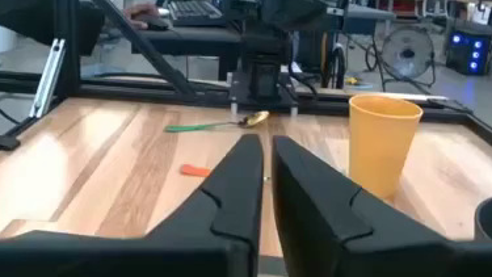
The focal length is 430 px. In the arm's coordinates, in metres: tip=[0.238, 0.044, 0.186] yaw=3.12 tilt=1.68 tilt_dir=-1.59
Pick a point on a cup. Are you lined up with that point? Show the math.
Cup: at (392, 130)
Spot straight below the gripper: below the picture
Error right in the picture ≈ 0.180 m
Error up in the picture ≈ 0.337 m
Picture right, in the arm's axes = (cos(yaw), sin(yaw)) = (cos(3.12), sin(3.12)) = (-1.000, 0.022)
Picture up, in the arm's axes = (-sin(yaw), cos(yaw)) = (-0.022, -1.000)
Move = error right · picture right + error up · picture up = 0.180 · (-1.000, 0.022) + 0.337 · (-0.022, -1.000) = (-0.187, -0.333) m
New position = tip + move = (0.238, 0.044) + (-0.187, -0.333) = (0.051, -0.289) m
Distance to move = √((-0.187)² + (-0.333)²) = 0.382 m
Lined up (within 0.02 m)? 0.382 ≥ 0.02, so no
